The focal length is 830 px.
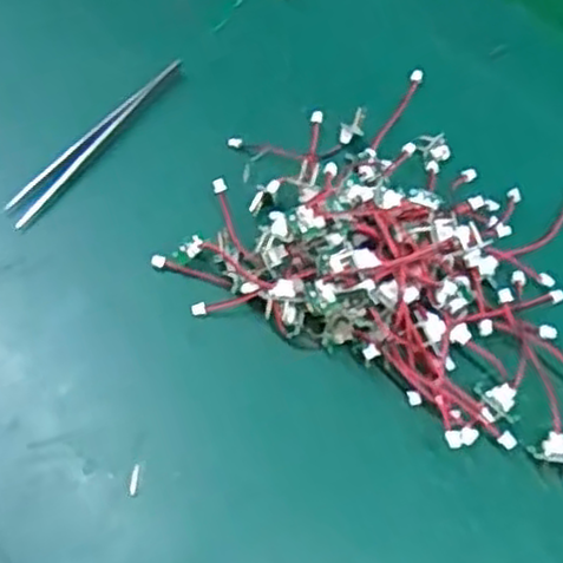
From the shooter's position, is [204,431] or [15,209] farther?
[15,209]

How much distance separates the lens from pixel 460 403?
0.309m

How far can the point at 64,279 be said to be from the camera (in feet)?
1.051

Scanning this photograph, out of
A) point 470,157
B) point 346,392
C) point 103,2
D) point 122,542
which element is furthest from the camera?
point 103,2

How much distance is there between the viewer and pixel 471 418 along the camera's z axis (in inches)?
12.15

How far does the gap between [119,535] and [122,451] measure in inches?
1.04

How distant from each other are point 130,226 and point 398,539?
0.485ft

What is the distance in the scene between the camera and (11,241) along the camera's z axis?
0.324m

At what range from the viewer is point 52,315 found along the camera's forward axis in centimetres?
31.3

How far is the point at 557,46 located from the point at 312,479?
9.56 inches

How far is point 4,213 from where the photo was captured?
328 millimetres

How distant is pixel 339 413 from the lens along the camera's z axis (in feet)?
1.010

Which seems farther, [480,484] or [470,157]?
[470,157]

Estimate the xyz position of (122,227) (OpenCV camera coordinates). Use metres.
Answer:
(-0.065, -0.022, 0.330)

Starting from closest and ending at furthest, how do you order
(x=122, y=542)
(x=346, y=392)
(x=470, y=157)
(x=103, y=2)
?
(x=122, y=542) < (x=346, y=392) < (x=470, y=157) < (x=103, y=2)

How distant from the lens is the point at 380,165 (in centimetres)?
34.9

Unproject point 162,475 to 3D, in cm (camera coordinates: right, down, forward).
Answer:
(-4.1, 6.4, 28.9)

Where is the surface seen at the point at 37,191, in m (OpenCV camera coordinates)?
(-0.102, -0.037, 0.332)

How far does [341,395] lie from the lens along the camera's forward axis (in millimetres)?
311

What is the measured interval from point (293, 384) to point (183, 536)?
6.5 centimetres

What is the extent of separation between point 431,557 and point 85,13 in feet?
0.944

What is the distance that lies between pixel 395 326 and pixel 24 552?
147 mm

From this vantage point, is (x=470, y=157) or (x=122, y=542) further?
(x=470, y=157)
